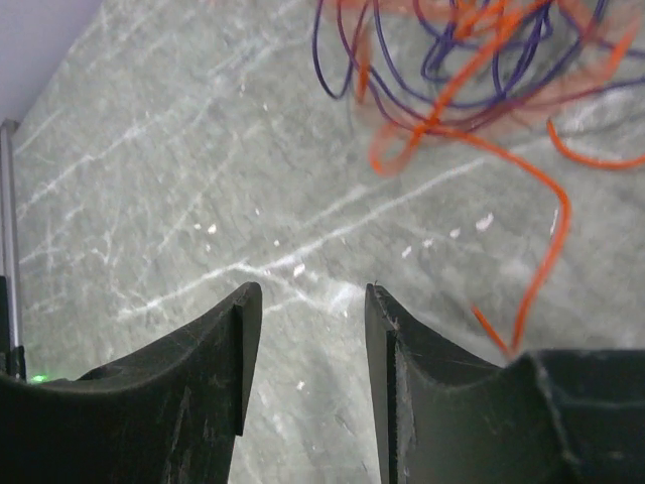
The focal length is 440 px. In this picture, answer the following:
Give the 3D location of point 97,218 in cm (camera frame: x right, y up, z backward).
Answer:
(-16.3, 1.7, -31.7)

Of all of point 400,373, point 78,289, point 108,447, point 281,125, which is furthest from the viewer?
point 78,289

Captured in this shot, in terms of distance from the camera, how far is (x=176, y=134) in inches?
11.07

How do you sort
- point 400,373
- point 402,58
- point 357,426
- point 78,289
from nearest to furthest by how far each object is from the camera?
point 400,373 < point 357,426 < point 402,58 < point 78,289

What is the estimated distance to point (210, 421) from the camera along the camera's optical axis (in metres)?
0.086

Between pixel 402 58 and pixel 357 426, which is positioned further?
pixel 402 58

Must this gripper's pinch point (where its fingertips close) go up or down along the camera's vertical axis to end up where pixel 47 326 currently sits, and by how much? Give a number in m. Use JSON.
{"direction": "down", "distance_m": 0.044}

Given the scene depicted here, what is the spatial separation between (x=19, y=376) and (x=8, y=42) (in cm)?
31.8

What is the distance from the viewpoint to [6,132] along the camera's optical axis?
47.9 centimetres

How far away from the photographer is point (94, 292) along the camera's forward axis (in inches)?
11.67

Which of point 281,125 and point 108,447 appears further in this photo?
point 281,125

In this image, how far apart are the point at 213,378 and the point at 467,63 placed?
0.151m

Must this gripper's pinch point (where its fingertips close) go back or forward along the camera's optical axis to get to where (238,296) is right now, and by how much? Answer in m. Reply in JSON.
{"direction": "back", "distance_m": 0.023}

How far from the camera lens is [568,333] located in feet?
0.428

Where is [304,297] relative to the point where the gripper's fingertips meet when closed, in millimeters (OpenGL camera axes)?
(-4, -6, -42)

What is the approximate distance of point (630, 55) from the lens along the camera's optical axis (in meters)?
0.137

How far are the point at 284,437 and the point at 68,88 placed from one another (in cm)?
39.1

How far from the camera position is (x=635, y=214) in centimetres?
12.7

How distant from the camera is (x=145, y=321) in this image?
0.255 m

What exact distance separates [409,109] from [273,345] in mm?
118

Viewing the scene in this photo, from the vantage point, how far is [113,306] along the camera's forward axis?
0.279 metres

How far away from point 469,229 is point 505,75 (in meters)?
0.060

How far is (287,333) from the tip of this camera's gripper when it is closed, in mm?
50

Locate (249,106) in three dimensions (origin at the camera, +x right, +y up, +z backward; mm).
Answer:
(-41, 76, -245)

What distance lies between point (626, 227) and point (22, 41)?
52.5cm

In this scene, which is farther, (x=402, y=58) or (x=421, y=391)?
(x=402, y=58)

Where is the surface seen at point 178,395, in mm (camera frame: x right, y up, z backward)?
(-23, -24, -69)
